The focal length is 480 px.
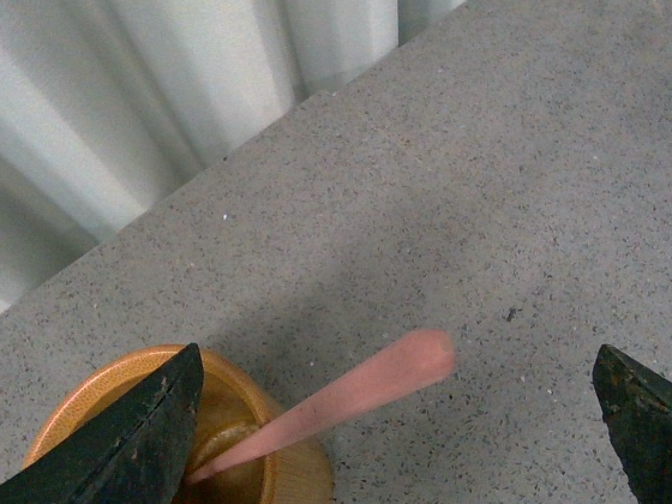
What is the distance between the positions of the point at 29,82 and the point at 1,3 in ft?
0.13

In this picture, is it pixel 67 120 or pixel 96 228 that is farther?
pixel 96 228

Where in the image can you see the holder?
(293, 490)

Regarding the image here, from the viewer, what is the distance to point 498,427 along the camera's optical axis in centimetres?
25.7

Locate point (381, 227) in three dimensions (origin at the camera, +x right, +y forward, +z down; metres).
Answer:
(0.031, 0.327, -0.017)

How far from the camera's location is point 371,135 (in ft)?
1.20

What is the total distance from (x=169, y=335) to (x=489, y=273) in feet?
0.68

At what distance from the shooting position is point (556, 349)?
0.27 meters

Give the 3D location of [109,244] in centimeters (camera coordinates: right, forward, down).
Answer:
(-16.4, 34.9, -0.6)

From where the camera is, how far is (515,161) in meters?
0.34

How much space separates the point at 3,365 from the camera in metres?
0.31

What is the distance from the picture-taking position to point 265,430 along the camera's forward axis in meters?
0.14

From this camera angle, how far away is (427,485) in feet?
0.81

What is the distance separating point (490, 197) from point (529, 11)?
205mm

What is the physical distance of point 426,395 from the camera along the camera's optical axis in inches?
10.60

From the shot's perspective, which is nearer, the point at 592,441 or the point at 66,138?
the point at 592,441

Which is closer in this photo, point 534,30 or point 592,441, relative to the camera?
point 592,441

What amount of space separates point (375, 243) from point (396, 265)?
2.2cm
